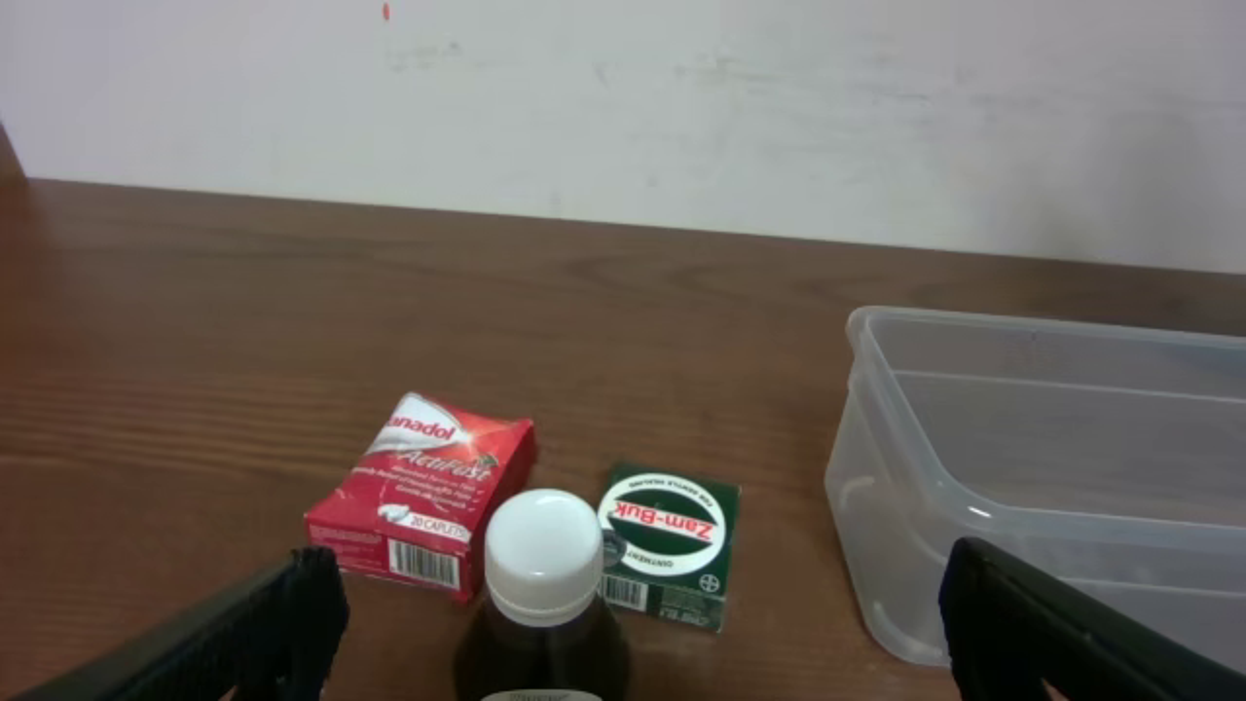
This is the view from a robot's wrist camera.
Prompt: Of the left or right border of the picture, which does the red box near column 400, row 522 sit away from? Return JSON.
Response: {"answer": "right"}

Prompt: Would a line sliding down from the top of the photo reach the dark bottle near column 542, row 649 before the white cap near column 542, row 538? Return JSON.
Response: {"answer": "no"}

